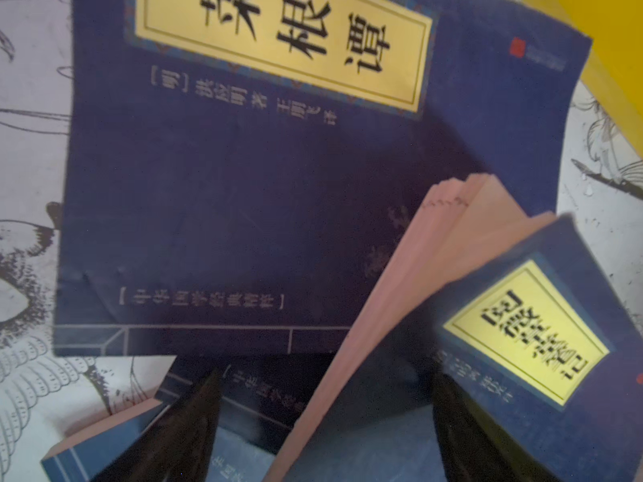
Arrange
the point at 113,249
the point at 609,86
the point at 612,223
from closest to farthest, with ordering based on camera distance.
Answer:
the point at 113,249, the point at 609,86, the point at 612,223

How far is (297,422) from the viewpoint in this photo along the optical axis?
9.7 centimetres

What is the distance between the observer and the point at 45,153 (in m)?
0.102

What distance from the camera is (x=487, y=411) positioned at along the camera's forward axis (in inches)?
4.26

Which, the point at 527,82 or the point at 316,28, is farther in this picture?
the point at 527,82

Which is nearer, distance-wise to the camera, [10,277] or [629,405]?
[10,277]

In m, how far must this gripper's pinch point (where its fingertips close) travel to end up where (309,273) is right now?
0.039

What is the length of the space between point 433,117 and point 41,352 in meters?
0.177

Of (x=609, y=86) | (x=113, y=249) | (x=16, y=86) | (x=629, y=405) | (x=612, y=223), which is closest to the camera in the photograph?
(x=113, y=249)

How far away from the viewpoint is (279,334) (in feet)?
0.309

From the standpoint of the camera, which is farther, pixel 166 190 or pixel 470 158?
pixel 470 158

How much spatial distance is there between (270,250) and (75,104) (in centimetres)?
6.5

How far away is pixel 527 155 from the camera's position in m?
0.122

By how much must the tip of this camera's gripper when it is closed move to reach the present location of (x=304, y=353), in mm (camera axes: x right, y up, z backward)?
(-7, 11, -3)

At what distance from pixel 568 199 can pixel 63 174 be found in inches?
10.17

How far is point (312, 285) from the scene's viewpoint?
0.315 ft

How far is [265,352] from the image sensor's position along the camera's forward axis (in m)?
0.094

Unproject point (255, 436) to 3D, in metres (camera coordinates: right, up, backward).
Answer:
(-0.023, -0.064, -0.097)

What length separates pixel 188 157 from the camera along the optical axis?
82 mm

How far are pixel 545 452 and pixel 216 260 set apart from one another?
0.525 feet

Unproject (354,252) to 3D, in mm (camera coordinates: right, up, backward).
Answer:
(12, -4, -100)

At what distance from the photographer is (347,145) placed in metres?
0.096

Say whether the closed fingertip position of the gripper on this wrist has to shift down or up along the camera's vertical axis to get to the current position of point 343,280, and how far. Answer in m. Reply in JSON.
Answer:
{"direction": "up", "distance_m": 0.035}

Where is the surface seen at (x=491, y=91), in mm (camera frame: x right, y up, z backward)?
(71, 59, -111)

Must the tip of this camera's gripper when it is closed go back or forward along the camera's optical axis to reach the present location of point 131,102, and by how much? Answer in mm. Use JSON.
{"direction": "back", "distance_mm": 18}

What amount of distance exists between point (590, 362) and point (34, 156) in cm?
23.8

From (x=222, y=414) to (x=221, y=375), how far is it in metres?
0.013
